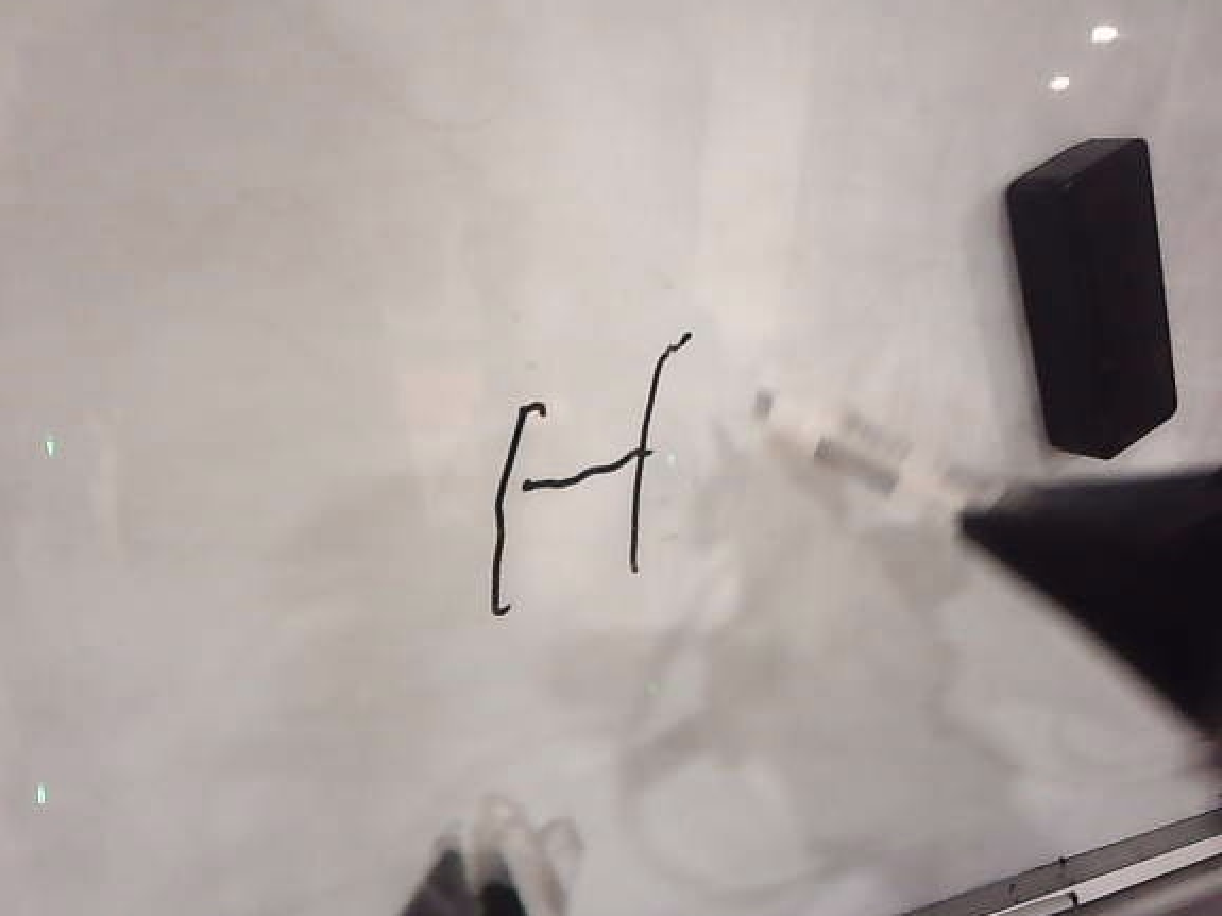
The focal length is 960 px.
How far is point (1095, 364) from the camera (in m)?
0.393
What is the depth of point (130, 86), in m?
0.252
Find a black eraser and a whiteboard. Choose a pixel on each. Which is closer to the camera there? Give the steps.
Black eraser: at (1082, 211), depth: about 36.8 cm
Whiteboard: at (236, 260), depth: about 27.3 cm
Comparison: 27.3 < 36.8
Answer: whiteboard
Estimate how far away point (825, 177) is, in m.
0.348
